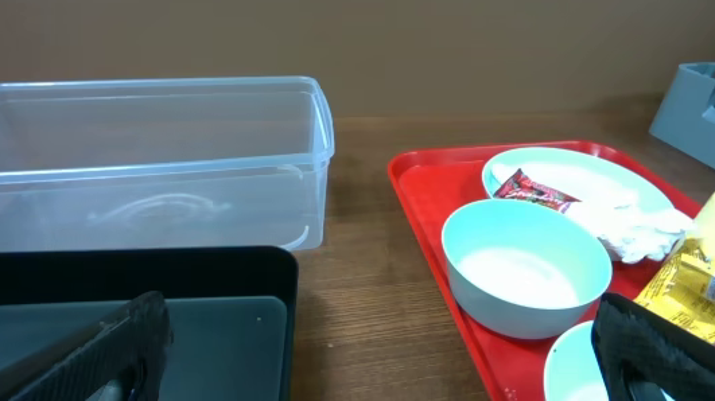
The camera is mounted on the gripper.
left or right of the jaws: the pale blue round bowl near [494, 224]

right

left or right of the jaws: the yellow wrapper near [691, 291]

right

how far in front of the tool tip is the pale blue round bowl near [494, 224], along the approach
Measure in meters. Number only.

0.236

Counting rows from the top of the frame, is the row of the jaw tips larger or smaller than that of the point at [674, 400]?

smaller

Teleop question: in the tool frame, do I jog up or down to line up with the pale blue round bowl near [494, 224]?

down

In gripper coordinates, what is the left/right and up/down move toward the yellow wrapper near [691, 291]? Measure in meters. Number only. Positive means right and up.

(0.217, -0.146)

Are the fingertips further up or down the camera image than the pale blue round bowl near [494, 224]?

down

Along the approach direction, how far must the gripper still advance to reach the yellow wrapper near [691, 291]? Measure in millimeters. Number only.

164

